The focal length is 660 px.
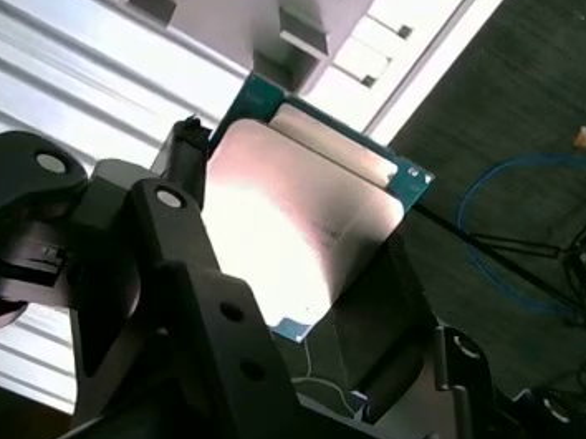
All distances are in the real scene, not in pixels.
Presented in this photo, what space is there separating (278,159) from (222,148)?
0.042 feet

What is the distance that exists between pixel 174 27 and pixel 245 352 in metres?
0.385

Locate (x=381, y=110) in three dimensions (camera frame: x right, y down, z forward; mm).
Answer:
(62, -78, 481)

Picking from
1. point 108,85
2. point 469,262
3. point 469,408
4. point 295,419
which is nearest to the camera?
point 295,419

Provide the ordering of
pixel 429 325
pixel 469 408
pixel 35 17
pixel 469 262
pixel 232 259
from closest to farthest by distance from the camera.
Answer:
pixel 469 408, pixel 429 325, pixel 232 259, pixel 35 17, pixel 469 262

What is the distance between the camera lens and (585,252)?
148.4 cm

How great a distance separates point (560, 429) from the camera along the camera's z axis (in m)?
0.117

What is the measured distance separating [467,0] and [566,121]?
3.507 feet

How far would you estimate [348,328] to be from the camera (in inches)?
5.95

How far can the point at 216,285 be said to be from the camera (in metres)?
0.092

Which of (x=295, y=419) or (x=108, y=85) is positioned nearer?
(x=295, y=419)

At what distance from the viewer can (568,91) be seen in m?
1.370

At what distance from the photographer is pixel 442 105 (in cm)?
138.3

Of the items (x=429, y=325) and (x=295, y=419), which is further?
(x=429, y=325)

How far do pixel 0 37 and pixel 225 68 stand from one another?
6.18 inches

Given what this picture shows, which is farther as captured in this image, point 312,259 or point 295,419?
point 312,259

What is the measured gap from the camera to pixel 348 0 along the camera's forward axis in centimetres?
42.7

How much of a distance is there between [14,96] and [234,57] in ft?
0.542

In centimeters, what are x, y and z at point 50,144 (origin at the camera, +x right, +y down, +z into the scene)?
(-4.1, -1.3, 10.8)

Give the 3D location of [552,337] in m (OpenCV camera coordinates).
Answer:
(0.663, 0.304, 1.741)

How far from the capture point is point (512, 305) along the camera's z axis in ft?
5.528

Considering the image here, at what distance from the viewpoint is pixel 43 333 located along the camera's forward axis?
23.53 inches

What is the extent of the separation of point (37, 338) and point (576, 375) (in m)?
1.605
